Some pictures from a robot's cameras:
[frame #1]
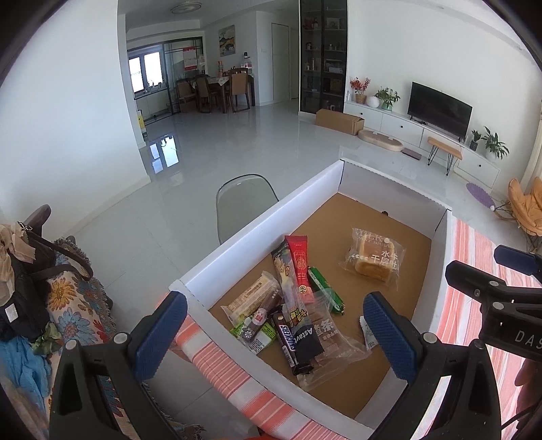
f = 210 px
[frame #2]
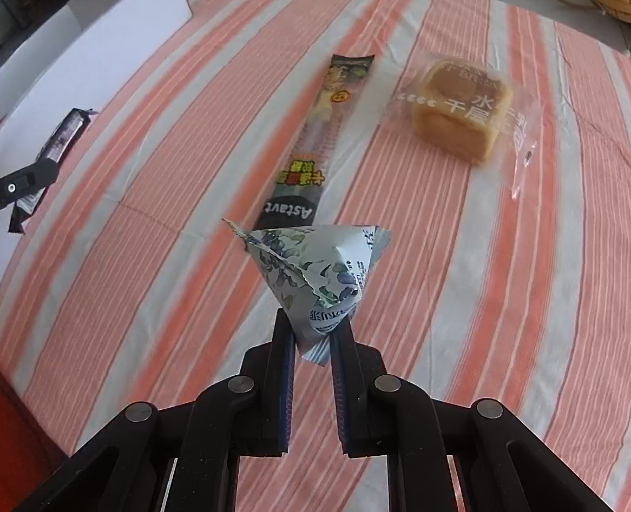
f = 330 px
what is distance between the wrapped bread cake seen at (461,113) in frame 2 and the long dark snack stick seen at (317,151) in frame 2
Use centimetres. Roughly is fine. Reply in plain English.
Looks like 12 cm.
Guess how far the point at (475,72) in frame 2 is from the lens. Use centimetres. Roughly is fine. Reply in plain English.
It's 21 cm away.
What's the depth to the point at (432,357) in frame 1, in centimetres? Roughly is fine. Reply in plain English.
Its depth is about 5 cm.
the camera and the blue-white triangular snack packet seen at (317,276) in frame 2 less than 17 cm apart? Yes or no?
yes
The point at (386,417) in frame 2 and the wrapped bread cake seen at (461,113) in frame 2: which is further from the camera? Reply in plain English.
The farther one is the wrapped bread cake seen at (461,113) in frame 2.
